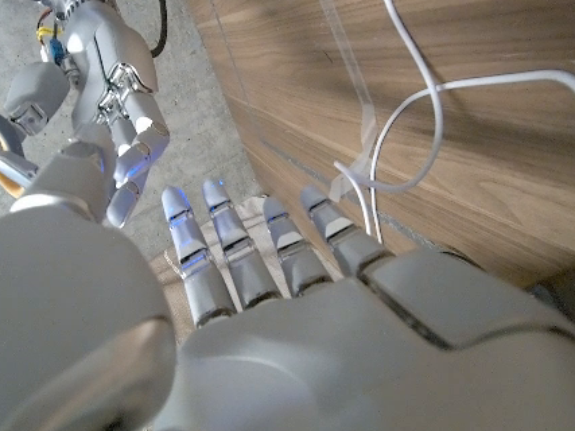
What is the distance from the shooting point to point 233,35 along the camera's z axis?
0.584m

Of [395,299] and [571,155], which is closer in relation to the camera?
[395,299]

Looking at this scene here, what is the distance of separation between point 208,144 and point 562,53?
2.801 ft

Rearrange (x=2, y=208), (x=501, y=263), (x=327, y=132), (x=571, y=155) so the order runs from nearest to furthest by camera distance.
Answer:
(x=571, y=155) → (x=501, y=263) → (x=327, y=132) → (x=2, y=208)

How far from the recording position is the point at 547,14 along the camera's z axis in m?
0.187

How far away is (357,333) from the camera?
6.5 centimetres

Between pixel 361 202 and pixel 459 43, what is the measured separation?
0.242 meters

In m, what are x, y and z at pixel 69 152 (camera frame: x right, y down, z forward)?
(-0.067, -0.018, 0.081)

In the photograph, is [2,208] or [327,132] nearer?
[327,132]

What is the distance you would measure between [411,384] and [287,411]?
0.86 inches

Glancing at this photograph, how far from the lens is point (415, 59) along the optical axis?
26.2 centimetres

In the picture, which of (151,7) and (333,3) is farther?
(151,7)

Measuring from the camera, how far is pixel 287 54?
1.447ft

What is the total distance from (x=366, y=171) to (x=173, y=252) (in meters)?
0.772

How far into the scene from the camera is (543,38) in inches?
7.62

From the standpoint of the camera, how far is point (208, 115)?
35.36 inches

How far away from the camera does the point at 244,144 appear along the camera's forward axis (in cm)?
95.5

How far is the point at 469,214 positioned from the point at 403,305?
10.41 inches

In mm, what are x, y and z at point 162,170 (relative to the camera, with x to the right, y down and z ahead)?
(-399, -132, 893)

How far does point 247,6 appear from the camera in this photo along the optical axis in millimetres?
474

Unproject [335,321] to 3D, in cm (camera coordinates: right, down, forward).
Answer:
(1.0, 2.1, 6.8)

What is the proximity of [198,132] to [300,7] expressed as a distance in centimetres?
61.8

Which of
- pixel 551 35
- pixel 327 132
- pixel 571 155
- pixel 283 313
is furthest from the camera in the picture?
pixel 327 132
